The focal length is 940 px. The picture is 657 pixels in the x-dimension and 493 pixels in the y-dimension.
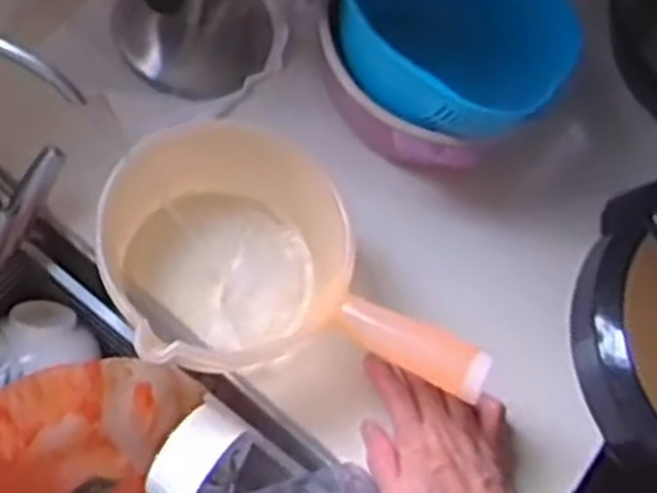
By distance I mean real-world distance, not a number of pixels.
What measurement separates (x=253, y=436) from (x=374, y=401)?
102 millimetres

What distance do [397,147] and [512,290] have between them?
164 mm

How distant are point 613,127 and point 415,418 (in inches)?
14.32

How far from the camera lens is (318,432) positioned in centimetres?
74.4

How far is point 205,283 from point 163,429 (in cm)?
11.7

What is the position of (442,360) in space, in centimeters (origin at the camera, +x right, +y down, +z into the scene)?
(7.2, 7.5, 66.9)

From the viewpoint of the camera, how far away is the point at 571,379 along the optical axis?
80.6 cm

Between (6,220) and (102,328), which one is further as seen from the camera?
(102,328)

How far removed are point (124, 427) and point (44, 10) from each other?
0.42 meters

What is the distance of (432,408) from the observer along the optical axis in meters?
0.73

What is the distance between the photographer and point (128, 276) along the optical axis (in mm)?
740

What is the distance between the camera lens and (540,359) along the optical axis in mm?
822

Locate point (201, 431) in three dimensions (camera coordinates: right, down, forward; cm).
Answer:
(-9.7, 13.7, 70.9)

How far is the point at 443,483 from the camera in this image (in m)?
0.70

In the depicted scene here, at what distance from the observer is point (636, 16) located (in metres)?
0.88

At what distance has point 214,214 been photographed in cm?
73.8

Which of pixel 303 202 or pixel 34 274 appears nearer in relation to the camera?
pixel 303 202

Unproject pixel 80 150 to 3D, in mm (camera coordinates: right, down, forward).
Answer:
(-213, -82, 781)

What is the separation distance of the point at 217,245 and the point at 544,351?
0.28 metres

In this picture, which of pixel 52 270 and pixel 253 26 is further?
pixel 253 26

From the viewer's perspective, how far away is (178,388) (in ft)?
2.37
